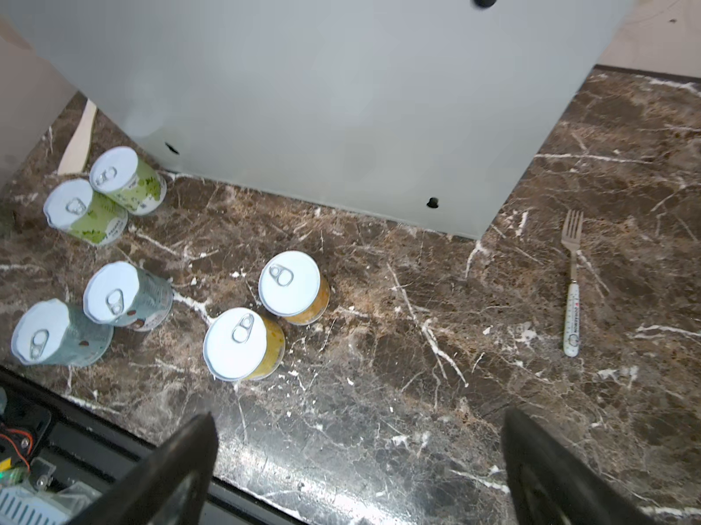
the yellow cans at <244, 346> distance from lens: 33.6cm
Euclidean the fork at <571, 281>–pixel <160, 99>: 52.7cm
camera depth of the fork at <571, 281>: 35.8cm
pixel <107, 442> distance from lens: 38.2cm
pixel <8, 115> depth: 57.7cm
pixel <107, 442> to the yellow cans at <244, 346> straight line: 22.9cm
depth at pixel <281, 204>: 46.2cm
